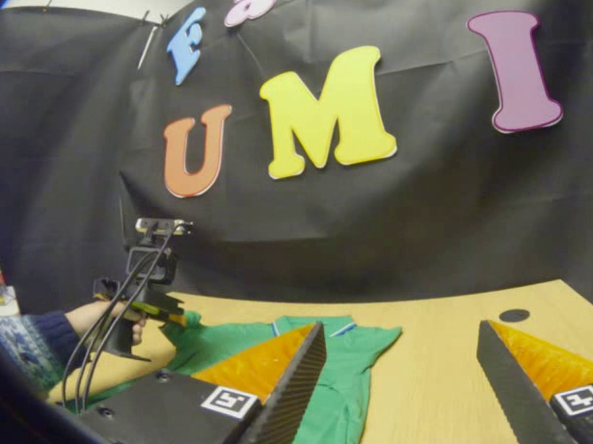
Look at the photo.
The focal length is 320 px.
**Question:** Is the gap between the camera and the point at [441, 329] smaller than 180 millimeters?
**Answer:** No.

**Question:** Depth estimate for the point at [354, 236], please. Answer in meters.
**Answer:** 0.675

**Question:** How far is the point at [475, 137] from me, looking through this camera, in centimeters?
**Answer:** 49.4

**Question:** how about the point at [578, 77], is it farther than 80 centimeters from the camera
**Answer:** No.

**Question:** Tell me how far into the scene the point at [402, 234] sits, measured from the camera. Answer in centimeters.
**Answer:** 62.1

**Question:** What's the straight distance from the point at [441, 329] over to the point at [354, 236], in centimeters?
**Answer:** 30.6

